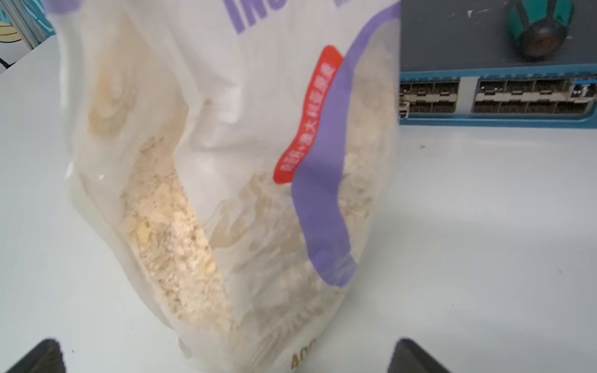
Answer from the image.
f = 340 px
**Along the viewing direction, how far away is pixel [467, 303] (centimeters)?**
19.5 centimeters

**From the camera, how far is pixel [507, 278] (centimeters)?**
20.2 centimeters

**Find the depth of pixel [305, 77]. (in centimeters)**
9.5 centimeters

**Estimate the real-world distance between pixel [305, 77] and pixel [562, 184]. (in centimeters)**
20.4 centimeters

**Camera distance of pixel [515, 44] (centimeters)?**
23.8 centimeters

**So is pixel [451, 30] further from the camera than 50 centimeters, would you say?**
nope

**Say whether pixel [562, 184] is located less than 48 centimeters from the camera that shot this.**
yep

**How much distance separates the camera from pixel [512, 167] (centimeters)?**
24.7 centimeters

